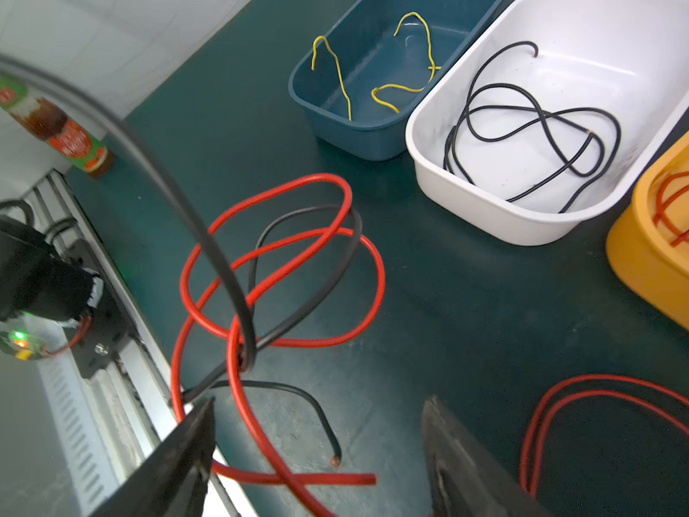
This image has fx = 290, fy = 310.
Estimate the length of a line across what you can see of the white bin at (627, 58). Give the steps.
Actual size ≈ 17.9 cm
Edge pixels: (485, 31), (649, 159)
Size in the image = √((649 - 485)² + (159 - 31)²) = 208 px
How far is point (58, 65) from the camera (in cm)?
48.2
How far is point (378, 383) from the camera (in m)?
0.244
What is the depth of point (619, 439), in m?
0.191
